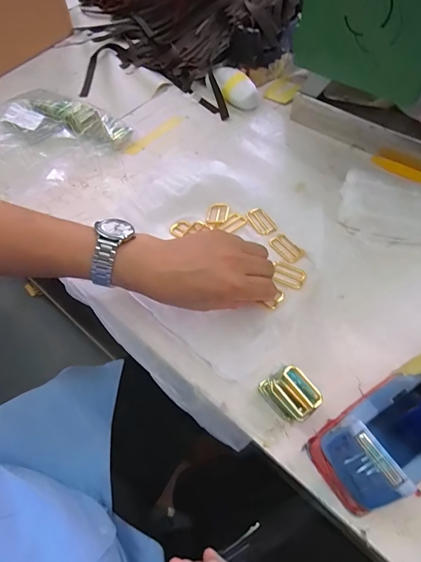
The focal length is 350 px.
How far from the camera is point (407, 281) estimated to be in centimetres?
45.1

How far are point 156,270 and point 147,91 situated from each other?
19.92 inches

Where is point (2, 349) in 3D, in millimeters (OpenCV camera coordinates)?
(-741, 244, 1230)

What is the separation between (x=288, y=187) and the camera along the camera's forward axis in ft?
1.736

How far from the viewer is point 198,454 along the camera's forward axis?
0.646m

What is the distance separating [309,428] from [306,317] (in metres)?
0.127

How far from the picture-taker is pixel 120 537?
1.160 feet

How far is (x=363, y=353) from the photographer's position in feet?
1.303

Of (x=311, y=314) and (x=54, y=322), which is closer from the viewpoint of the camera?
(x=311, y=314)

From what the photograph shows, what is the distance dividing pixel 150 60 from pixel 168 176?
15.24 inches

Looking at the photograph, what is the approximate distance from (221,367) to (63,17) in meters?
0.897

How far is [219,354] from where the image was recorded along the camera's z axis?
380 millimetres

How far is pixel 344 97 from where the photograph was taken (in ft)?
1.848

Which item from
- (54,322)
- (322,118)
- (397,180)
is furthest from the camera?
(54,322)

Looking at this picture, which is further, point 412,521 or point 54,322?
point 54,322

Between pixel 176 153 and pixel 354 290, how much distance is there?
355 millimetres

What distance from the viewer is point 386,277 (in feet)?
1.488

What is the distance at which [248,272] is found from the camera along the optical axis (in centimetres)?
36.0

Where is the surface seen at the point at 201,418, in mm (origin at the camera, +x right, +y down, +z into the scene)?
(-10, 145, 368)

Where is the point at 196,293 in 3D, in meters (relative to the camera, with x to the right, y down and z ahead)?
(-0.014, 0.012, 0.350)

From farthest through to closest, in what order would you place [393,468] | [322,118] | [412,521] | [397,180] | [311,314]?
[322,118]
[397,180]
[311,314]
[412,521]
[393,468]

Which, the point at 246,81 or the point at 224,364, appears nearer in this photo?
the point at 224,364

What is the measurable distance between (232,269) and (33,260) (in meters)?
0.205
